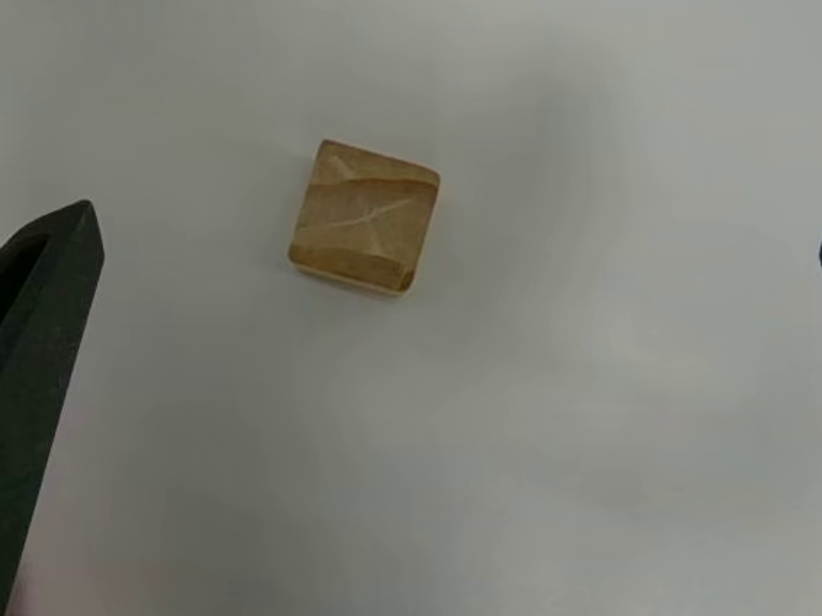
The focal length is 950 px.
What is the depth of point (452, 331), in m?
0.213
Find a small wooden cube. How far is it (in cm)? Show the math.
Position in the image: (366, 209)
Edge pixels: (346, 282), (382, 156)
Apparent size = √((382 − 346)² + (282 − 156)²) = 131 px
True size ≈ 2.5 cm
Depth = focal length × true size ÷ apparent size = 950 × 2.5 ÷ 131 = 18.1 cm
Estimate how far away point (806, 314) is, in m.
0.214
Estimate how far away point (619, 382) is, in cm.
21.2
